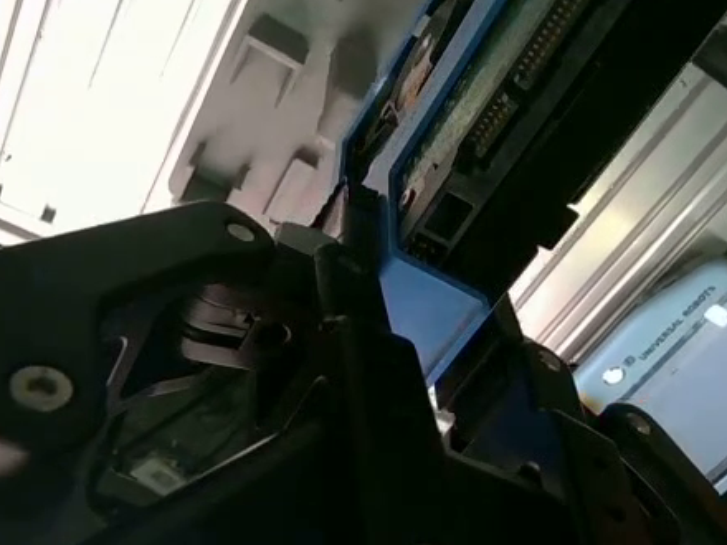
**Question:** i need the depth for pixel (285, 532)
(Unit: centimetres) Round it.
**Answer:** 7 centimetres

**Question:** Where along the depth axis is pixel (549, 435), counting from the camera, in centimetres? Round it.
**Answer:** 10 centimetres

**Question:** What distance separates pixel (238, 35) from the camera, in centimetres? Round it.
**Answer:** 43 centimetres

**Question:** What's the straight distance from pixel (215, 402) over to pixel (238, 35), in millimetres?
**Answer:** 1352 millimetres

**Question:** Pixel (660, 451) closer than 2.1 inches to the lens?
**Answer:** no

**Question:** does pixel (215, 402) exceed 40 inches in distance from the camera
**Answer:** yes

